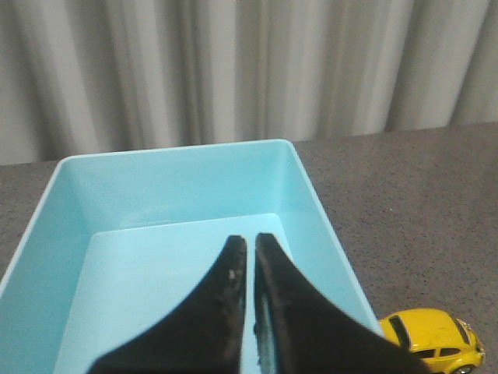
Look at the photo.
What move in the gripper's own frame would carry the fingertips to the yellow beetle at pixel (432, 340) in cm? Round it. 14 cm right, 16 cm down and 14 cm forward.
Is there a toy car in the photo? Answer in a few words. Yes, there is one.
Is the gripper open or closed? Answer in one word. Closed
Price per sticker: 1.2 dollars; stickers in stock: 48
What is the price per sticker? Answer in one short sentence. The price per sticker is 1.2 dollars.
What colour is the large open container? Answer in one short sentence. The container is light blue.
